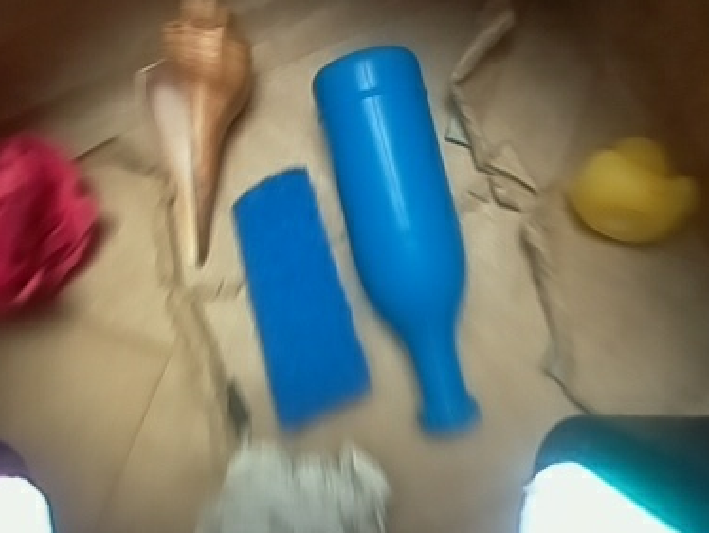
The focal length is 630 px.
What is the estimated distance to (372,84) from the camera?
0.19 meters

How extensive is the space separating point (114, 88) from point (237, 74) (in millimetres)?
41

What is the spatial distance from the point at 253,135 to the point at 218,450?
0.340 feet

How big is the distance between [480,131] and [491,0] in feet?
0.15

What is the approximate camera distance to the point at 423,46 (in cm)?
21.4

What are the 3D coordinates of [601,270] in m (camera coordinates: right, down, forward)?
(0.076, 0.001, 0.203)

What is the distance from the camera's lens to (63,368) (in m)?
0.19

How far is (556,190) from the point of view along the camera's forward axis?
20.7 cm

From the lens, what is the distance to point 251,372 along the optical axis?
0.19 m

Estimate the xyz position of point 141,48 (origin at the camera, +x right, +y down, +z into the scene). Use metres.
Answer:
(-0.068, -0.071, 0.193)

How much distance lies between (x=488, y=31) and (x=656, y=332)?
109 millimetres

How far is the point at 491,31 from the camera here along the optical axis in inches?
8.35

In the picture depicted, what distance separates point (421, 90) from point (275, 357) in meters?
0.09

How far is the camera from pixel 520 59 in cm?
21.4

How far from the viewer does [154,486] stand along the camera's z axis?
0.18 metres

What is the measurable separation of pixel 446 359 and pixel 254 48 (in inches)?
4.80

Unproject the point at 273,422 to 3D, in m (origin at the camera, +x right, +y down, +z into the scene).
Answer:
(-0.024, 0.047, 0.189)

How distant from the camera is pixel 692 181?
0.633 ft
